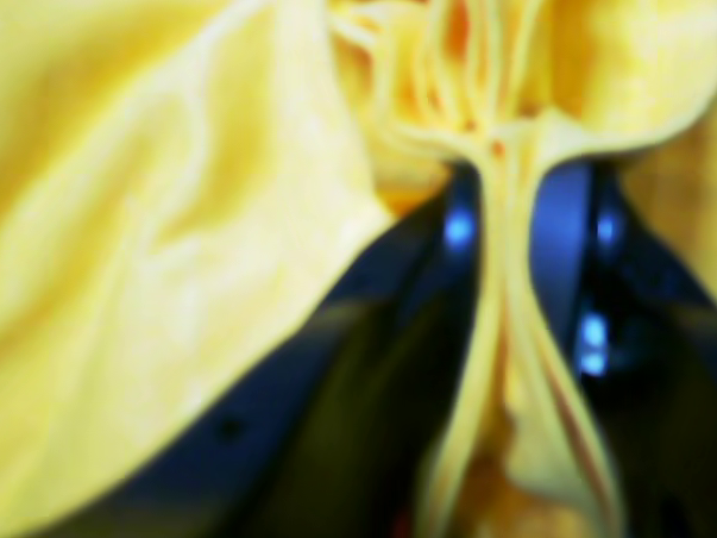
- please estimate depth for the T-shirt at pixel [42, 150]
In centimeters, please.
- 15.0 cm
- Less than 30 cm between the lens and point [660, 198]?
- Yes
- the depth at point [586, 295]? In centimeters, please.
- 9.0 cm
